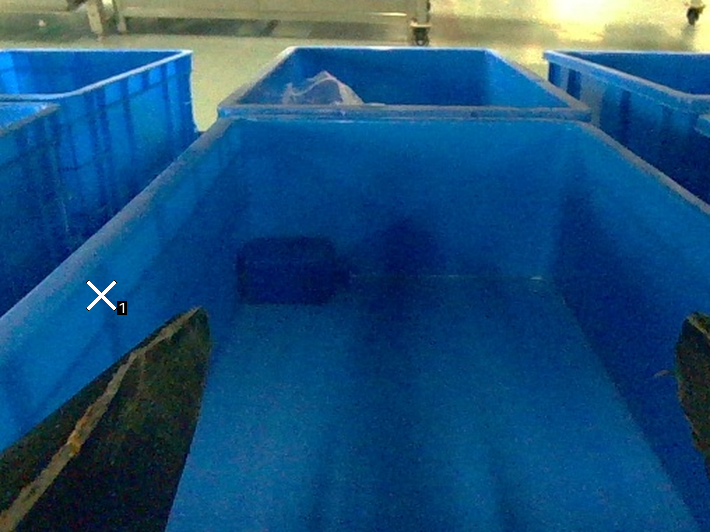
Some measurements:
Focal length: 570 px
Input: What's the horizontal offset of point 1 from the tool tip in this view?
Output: Left 13.4 centimeters
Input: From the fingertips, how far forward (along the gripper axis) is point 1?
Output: 11.6 centimeters
